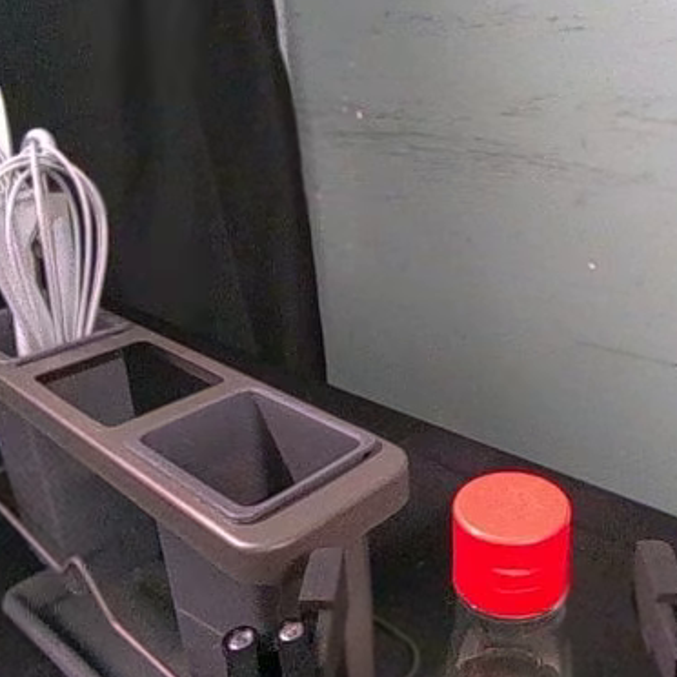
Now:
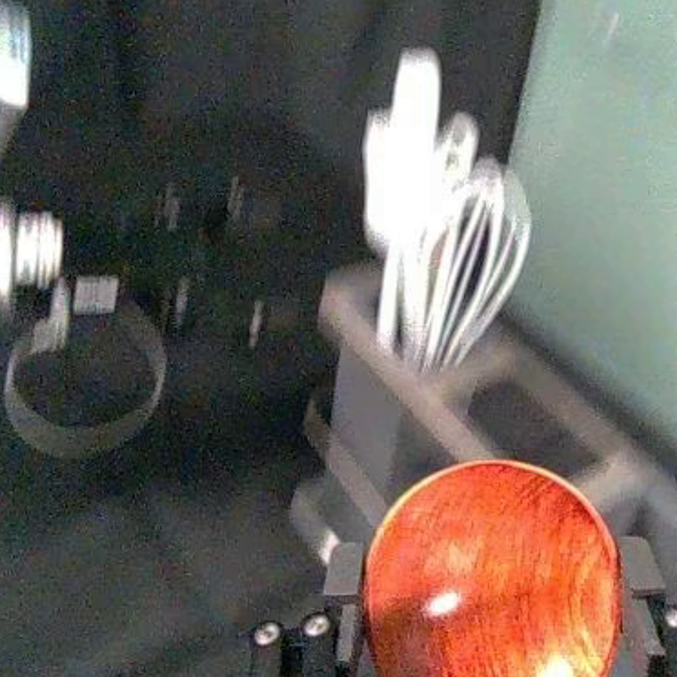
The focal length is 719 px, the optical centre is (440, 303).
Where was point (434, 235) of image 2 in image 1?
[19, 227]
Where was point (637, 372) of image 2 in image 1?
[493, 428]
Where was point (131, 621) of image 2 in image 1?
out of view
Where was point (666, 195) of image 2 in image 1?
[454, 246]
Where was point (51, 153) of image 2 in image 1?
out of view
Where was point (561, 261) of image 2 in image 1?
[391, 345]
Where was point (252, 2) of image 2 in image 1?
hidden
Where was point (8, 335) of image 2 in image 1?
out of view
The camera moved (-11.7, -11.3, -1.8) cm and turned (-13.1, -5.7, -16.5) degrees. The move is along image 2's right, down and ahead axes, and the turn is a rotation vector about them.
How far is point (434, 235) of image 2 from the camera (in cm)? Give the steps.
Same point in image 1: (19, 227)
Lens distortion: small
Without the rotation = (19, 227) rotated by (13.1, 5.7, 16.5) degrees = (147, -48)
Shift in x = 147 − 434 = -287 px
Pixels from centre = 147 − 440 = -293 px
Depth = (focal length × move right − pixels from centre × move ahead) / shift = (719 × (-11.7) − (-293) × (-1.8)) / (-287) = (-8412.3 − 527.4) / (-287) = -8939.7 / (-287) = 31.1 cm
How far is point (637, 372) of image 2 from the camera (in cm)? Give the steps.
Same point in image 1: (493, 428)
Lens distortion: small
Without the rotation = (493, 428) rotated by (13.1, 5.7, 16.5) degrees = (549, 285)
Shift in x = 549 − 637 = -88 px
Pixels from centre = 549 − 440 = 109 px
Depth = (focal length × move right − pixels from centre × move ahead) / shift = (719 × (-11.7) − 109 × (-1.8)) / (-88) = (-8412.3 − (-196.2)) / (-88) = -8216.1 / (-88) = 93.4 cm
